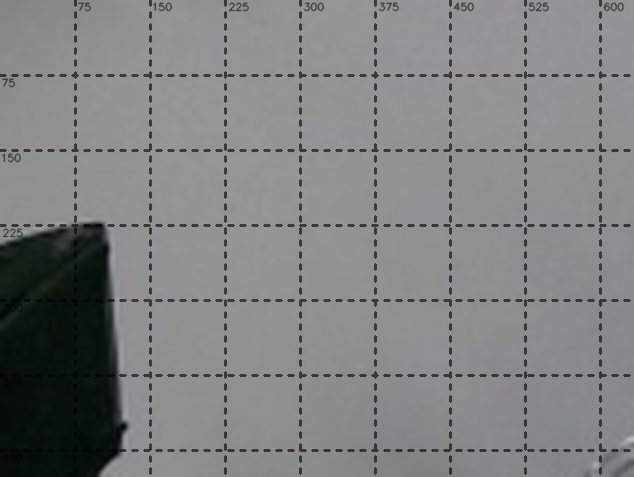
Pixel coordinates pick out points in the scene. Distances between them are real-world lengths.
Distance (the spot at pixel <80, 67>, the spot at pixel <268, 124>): 0.07 m.
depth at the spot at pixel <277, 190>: 0.25 m.
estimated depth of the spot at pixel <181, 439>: 0.21 m.
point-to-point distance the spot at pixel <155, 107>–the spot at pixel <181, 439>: 0.11 m.
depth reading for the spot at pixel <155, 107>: 0.28 m.
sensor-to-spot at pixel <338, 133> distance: 0.25 m.
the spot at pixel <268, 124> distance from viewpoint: 0.26 m.
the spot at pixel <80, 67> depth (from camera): 0.30 m.
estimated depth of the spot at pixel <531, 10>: 0.27 m.
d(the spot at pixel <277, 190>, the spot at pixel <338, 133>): 0.02 m.
